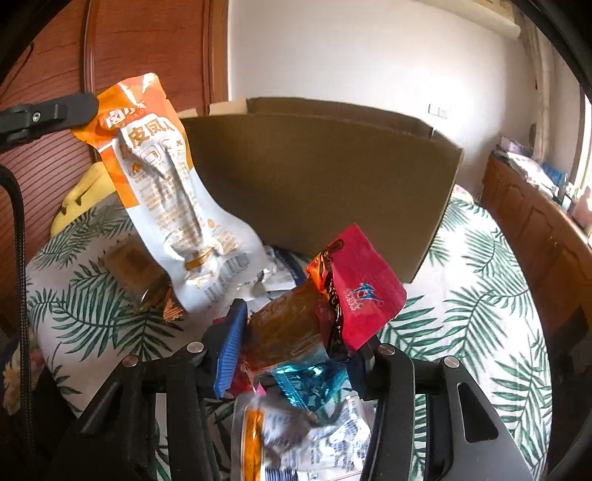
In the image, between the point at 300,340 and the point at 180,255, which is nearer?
the point at 300,340

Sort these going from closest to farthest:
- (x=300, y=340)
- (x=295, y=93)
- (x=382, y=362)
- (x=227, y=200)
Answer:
(x=382, y=362), (x=300, y=340), (x=227, y=200), (x=295, y=93)

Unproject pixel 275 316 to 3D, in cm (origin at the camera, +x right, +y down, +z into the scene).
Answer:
(-0.7, 3.6, 11.0)

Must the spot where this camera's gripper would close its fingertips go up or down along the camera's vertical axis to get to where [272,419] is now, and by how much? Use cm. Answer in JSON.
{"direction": "down", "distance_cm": 5.2}

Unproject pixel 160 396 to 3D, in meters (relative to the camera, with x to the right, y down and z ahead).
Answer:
(-0.080, 0.093, 0.100)

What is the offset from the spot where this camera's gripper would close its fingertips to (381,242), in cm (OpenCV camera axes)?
(6.8, -3.8, 3.5)

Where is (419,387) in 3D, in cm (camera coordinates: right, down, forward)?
(4.6, 5.1, 6.0)

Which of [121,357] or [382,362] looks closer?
[382,362]

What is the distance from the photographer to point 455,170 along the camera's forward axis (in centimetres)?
10.8

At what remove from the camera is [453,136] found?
55.18 inches

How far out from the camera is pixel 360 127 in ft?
0.390

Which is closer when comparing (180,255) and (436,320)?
(180,255)

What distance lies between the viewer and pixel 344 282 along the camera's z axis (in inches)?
3.80

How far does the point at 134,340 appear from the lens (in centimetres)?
13.1

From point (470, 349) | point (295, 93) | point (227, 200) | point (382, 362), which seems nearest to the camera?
point (382, 362)

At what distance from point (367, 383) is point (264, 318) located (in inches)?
2.46

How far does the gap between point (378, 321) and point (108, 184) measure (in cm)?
76.2

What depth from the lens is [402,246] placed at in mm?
158

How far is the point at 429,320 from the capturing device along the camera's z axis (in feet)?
0.495

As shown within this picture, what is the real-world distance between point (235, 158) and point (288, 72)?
80.35 inches

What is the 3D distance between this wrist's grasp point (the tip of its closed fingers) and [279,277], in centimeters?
4.4

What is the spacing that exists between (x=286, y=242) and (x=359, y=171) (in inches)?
3.74

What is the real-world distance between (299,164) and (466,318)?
0.190 meters

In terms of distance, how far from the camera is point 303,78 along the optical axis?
1594 mm

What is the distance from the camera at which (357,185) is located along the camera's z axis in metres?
0.144

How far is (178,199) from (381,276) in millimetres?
112

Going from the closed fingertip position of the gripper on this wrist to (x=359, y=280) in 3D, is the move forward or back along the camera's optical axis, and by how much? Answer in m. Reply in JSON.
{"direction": "back", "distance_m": 0.035}
